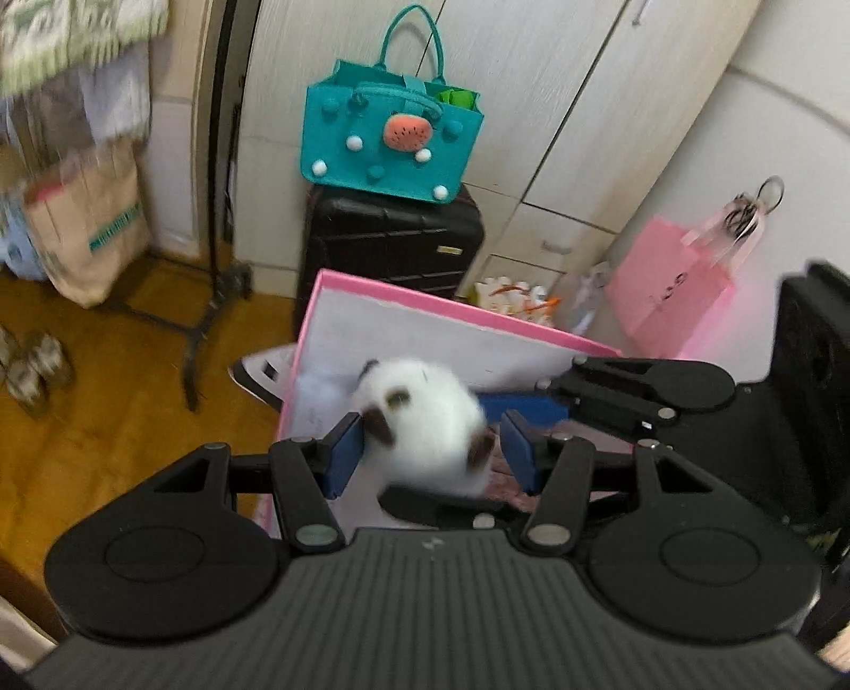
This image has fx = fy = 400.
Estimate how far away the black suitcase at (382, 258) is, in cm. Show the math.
Actual size ~ 35.0 cm
Edges: (302, 258), (473, 259)
Apparent size = sqrt((473 - 302)**2 + (259 - 258)**2) = 171 px
Depth = focal length * actual size / apparent size = 400 * 35.0 / 171 = 81.9 cm
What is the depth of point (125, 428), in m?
0.750
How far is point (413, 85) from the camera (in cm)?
59.6
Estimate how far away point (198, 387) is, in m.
0.898
